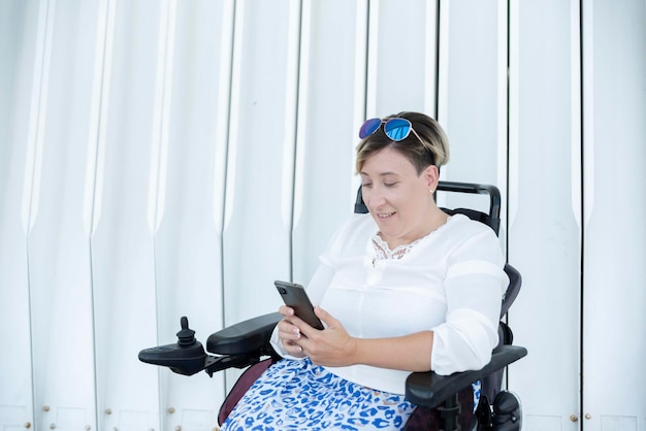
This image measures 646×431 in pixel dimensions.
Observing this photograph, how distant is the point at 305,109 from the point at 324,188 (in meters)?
0.30

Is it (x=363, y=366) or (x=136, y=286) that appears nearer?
(x=363, y=366)

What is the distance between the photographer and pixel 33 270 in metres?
2.27

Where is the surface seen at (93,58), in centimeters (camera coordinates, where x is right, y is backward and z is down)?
(-93, -228, -64)

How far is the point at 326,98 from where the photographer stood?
2135 millimetres

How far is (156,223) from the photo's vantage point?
7.18 ft

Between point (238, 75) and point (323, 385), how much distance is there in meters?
1.28

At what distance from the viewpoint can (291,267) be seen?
2.14 meters

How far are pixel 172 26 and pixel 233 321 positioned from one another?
3.85ft

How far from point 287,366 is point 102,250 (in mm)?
1165

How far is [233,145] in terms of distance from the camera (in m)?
2.16

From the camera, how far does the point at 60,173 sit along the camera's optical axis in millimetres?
2291

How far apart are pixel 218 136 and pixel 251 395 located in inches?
44.6

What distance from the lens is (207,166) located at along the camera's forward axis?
2.19 meters

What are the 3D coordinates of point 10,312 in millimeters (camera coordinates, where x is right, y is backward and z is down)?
(-1281, -2311, 400)

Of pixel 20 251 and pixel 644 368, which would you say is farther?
pixel 20 251

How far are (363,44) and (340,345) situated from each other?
1.32 m

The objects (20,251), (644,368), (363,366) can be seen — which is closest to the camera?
(363,366)

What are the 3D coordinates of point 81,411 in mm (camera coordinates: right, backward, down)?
(-982, -2285, 798)

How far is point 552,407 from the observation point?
6.60ft

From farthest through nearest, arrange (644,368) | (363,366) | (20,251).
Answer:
(20,251), (644,368), (363,366)

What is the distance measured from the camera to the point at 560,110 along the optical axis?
199 centimetres
